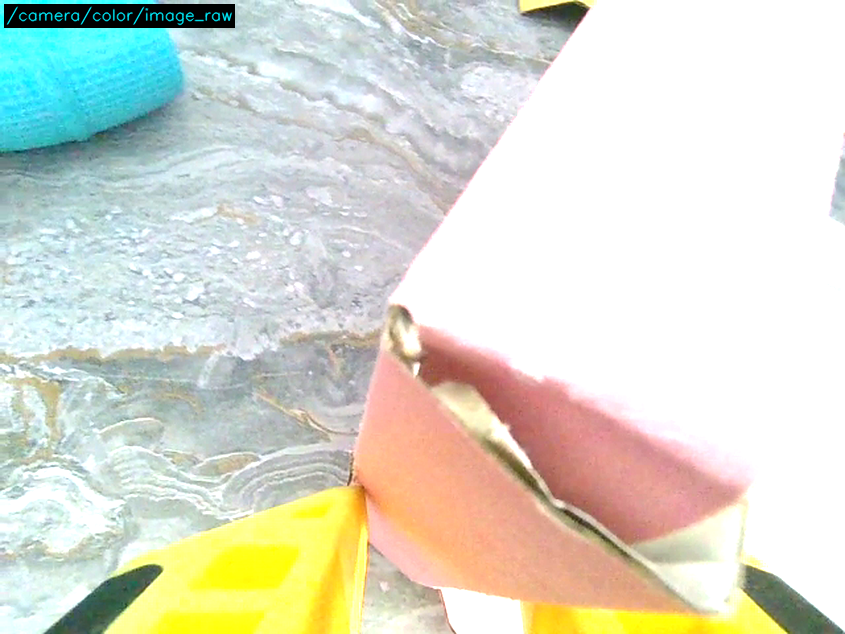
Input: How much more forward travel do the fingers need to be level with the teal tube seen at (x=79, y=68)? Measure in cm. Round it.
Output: approximately 9 cm
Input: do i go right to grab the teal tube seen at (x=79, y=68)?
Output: no
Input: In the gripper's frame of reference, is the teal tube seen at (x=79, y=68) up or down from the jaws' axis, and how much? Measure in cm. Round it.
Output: up by 7 cm
